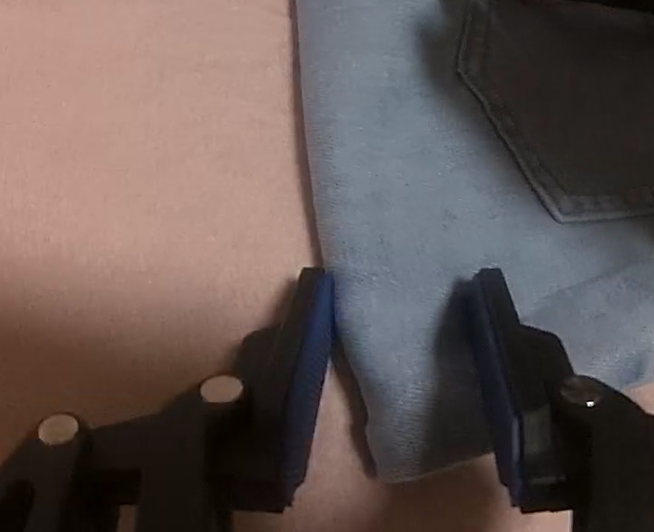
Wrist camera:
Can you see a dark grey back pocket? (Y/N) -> Y.
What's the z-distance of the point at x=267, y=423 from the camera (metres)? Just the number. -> 0.082
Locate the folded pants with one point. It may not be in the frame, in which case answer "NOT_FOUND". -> x=404, y=135
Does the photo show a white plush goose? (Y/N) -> N.
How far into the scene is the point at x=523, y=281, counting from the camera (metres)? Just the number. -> 0.127
